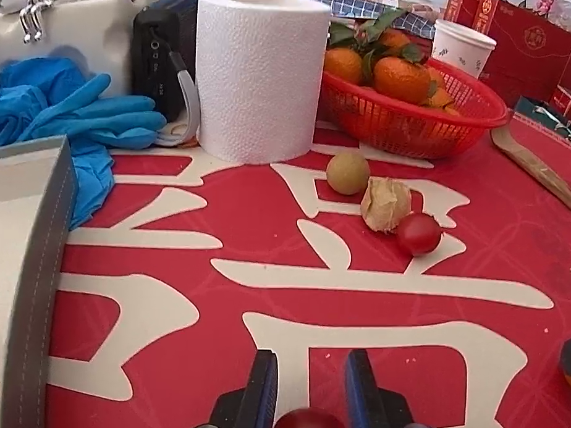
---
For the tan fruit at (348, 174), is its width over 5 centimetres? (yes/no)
No
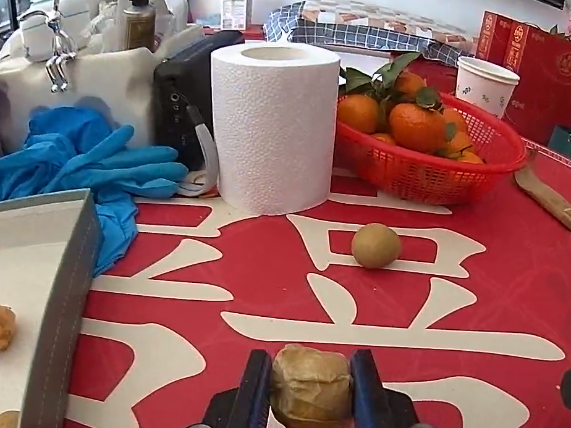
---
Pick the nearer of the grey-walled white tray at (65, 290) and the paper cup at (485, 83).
The grey-walled white tray
